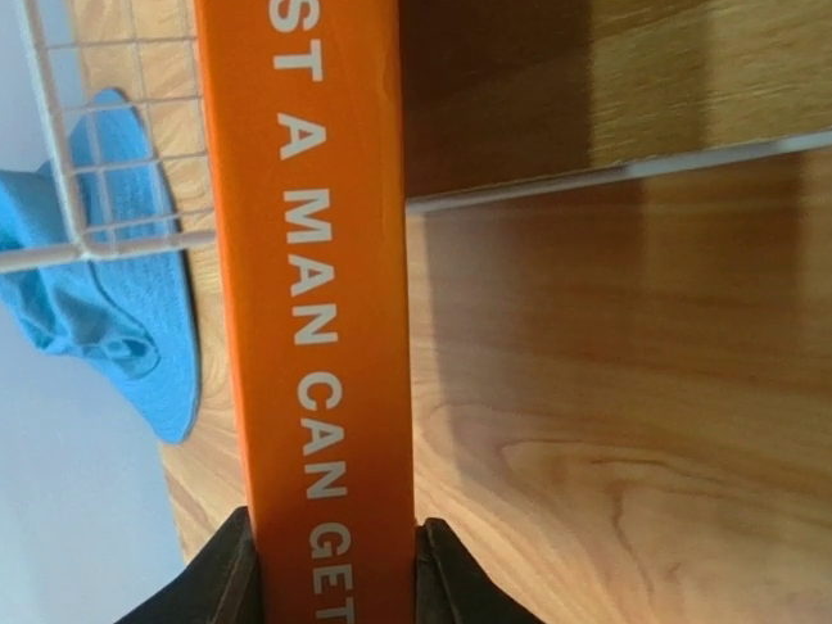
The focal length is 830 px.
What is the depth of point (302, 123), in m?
0.099
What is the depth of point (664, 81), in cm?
13.3
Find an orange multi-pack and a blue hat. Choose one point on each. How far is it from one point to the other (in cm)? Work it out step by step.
Orange multi-pack: at (299, 22), depth ≈ 9.5 cm
Blue hat: at (105, 311), depth ≈ 47.3 cm
Difference across the image ≈ 12.9 cm
Depth difference = 47.3 − 9.5 = 37.8 cm
Total distance = √(difference across the image² + depth difference²) = √(12.9² + 37.8²) = 39.9 cm
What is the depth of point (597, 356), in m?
0.164
